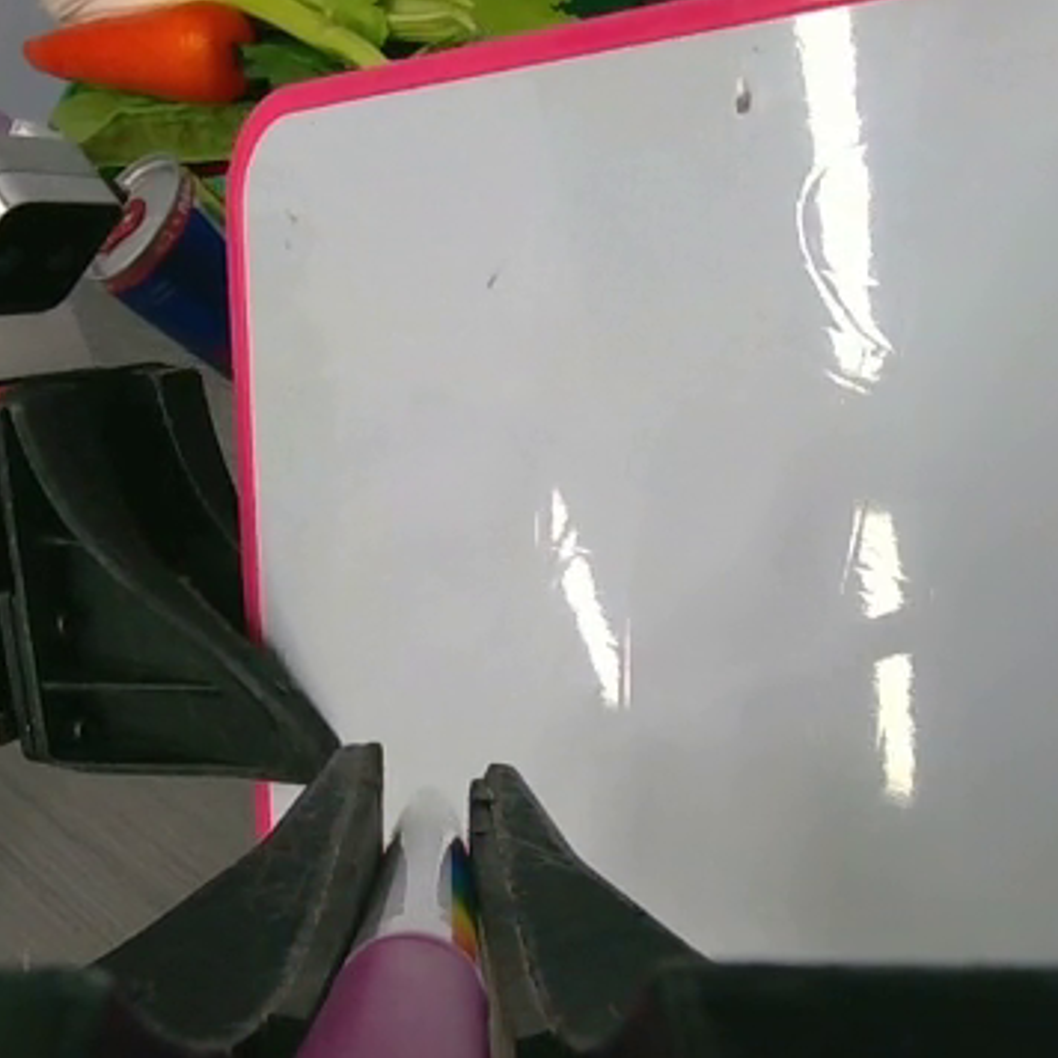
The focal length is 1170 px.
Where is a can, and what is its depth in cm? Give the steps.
Location: (164, 254)
Endpoints: (156, 155), (163, 331)
Size in the image = √((163 − 156)² + (331 − 155)²) = 176 px
Actual size ≈ 6.0 cm
Depth = focal length × actual size ÷ size in the image = 1170 × 6.0 ÷ 176 = 39.9 cm
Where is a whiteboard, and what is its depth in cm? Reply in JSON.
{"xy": [818, 435], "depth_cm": 18.1}
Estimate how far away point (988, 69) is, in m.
0.15
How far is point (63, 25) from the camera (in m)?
0.60
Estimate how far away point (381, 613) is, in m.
0.26
